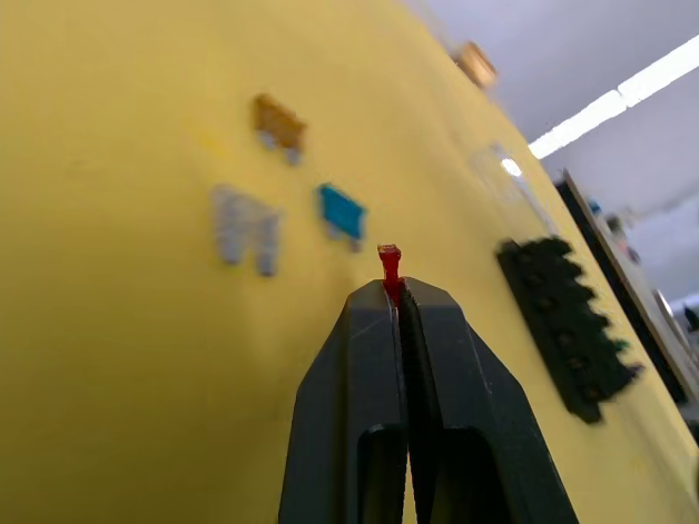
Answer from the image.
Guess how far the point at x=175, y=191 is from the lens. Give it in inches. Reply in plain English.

In this image, the depth of the point at x=175, y=191 is roughly 4.3 inches.

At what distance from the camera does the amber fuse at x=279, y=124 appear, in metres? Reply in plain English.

In camera coordinates, the amber fuse at x=279, y=124 has a depth of 0.157 metres.

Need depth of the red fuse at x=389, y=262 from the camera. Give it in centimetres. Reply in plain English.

The red fuse at x=389, y=262 lies at roughly 10.4 centimetres from the camera.

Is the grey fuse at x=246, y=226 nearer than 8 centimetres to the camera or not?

No

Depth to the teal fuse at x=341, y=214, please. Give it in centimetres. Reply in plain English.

Looking through the camera, the teal fuse at x=341, y=214 is about 15.9 centimetres away.

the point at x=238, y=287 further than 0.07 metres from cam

Yes

